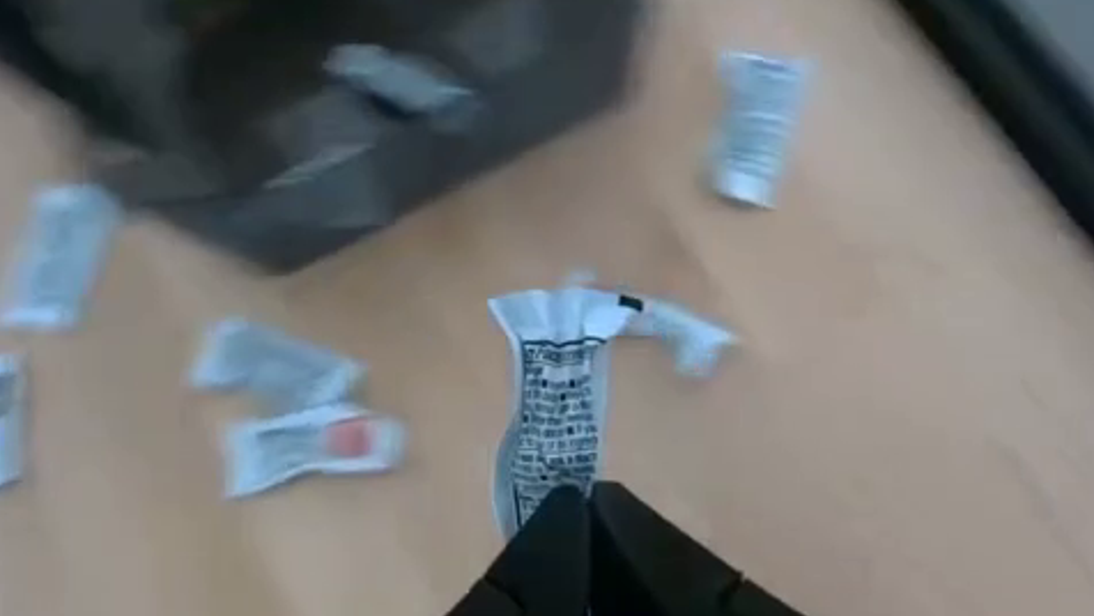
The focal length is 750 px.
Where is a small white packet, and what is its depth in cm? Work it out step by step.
Position in the image: (74, 221)
Opposite edges: (35, 328), (85, 185)
Size in pixels = sqrt((85 - 35)^2 + (328 - 185)^2) = 151 px
Physical size ≈ 6.4 cm
Distance from the camera = focal length * physical size / size in pixels = 750 * 6.4 / 151 = 31.8 cm
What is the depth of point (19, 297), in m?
0.31
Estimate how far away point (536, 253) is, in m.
0.28
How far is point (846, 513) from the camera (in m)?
0.24
